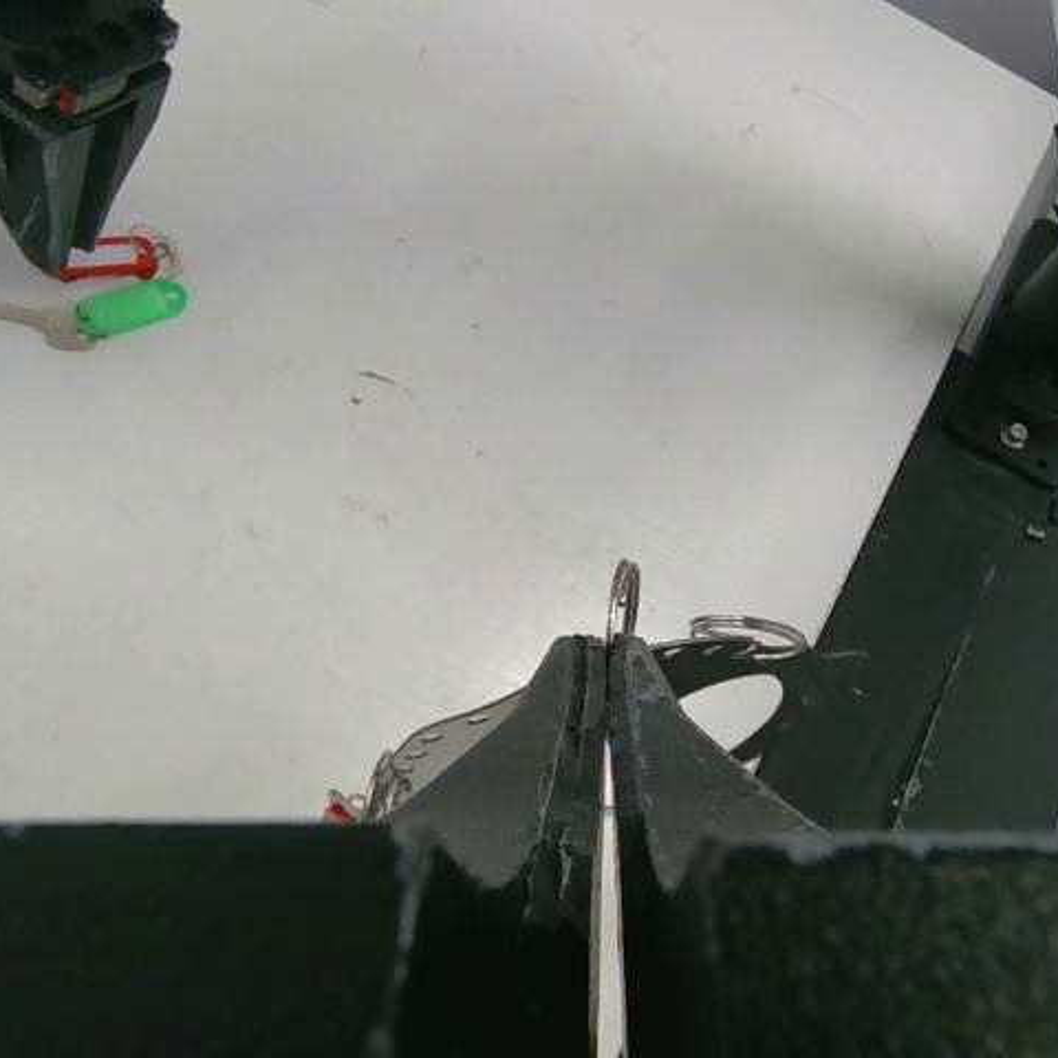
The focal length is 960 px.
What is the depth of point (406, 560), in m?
0.397
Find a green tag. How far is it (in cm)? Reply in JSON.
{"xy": [135, 307], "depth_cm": 42.0}
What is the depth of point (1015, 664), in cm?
43.8
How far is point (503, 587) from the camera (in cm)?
40.1
